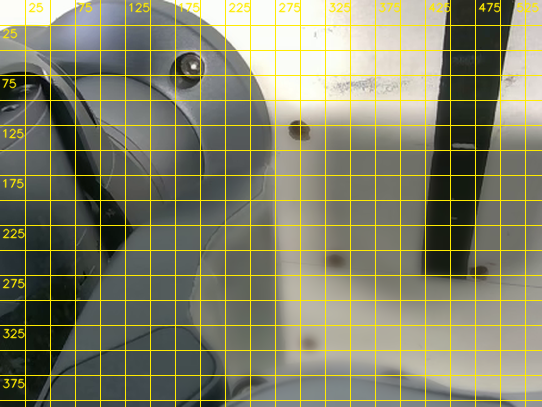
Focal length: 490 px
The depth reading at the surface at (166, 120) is one hundred seventy millimetres.
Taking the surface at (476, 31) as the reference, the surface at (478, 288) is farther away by sixty-two millimetres.
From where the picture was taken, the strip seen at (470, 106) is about one hundred seventy-three millimetres away.
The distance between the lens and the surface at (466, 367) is two hundred fifty-three millimetres.
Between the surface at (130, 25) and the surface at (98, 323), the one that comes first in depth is the surface at (98, 323).
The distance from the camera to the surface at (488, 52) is one hundred sixty-one millimetres.
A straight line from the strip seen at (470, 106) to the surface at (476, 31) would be twenty-six millimetres long.
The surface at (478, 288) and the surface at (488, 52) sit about one hundred nine millimetres from each other.
